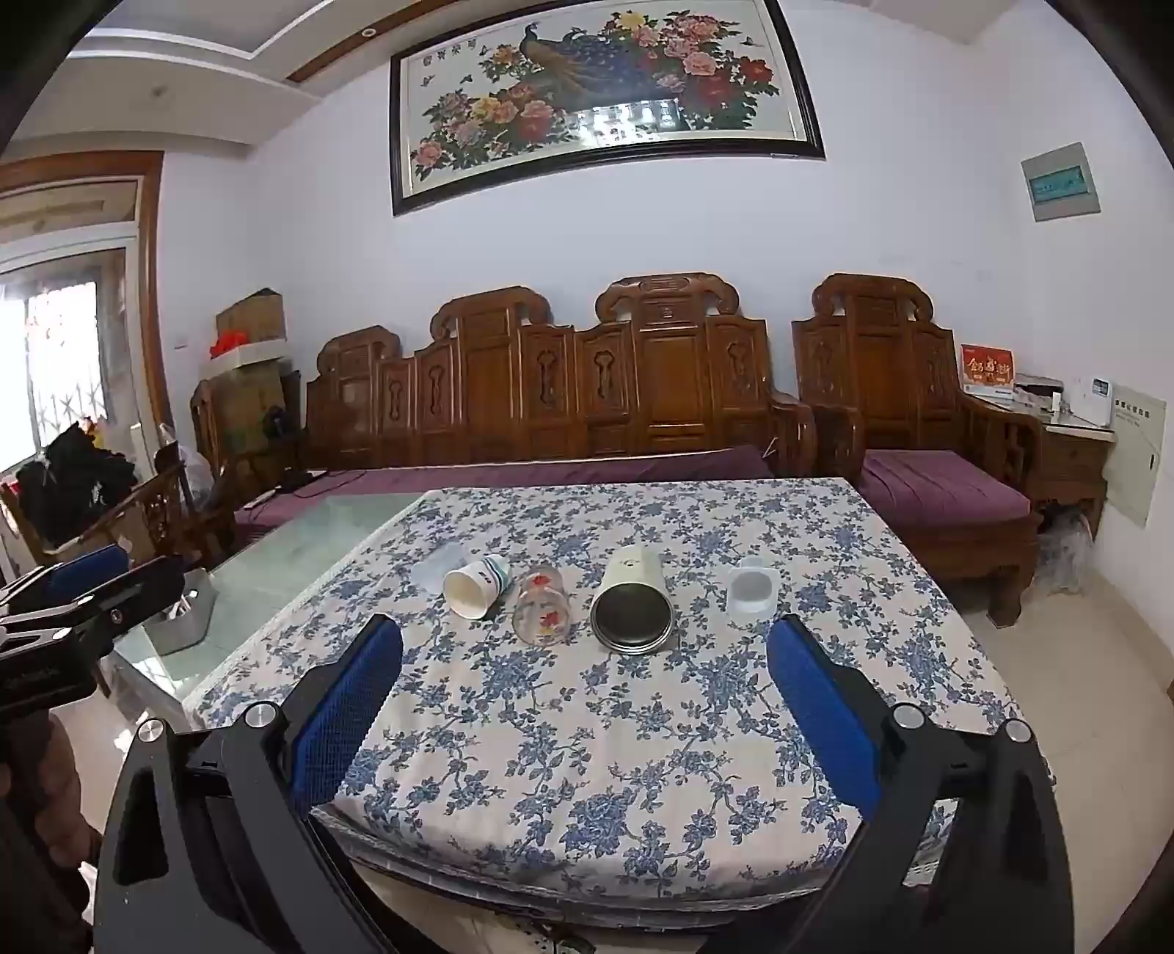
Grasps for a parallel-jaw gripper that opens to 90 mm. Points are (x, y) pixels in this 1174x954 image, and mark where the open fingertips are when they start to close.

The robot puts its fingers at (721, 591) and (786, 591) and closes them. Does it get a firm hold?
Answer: Yes

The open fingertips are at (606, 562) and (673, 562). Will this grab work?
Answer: No

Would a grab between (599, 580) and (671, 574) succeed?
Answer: Yes

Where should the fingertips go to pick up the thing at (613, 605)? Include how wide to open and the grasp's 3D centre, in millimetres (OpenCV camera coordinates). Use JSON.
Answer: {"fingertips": [[598, 582], [672, 580]], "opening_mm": 89, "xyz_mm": [60, 103, 525]}

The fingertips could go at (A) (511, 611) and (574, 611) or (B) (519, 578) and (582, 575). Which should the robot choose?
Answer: A

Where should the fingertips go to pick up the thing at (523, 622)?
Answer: [[508, 605], [574, 600]]

